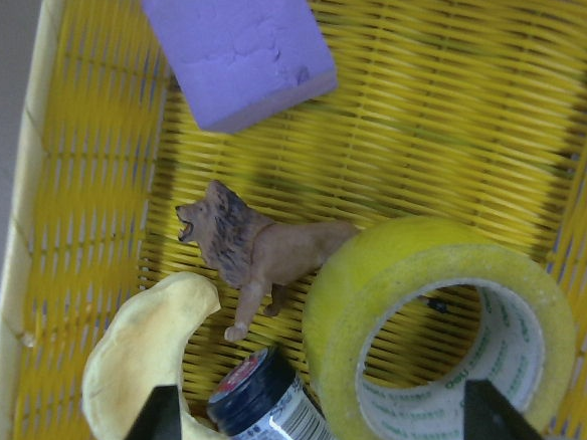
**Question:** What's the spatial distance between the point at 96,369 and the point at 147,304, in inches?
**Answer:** 1.5 in

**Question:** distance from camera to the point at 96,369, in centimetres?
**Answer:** 22.6 cm

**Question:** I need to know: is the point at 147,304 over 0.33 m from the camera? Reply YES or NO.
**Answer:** NO

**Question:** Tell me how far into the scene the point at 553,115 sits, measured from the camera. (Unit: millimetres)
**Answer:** 235 mm

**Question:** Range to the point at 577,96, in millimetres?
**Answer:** 233 mm

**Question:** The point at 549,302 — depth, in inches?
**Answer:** 7.7 in

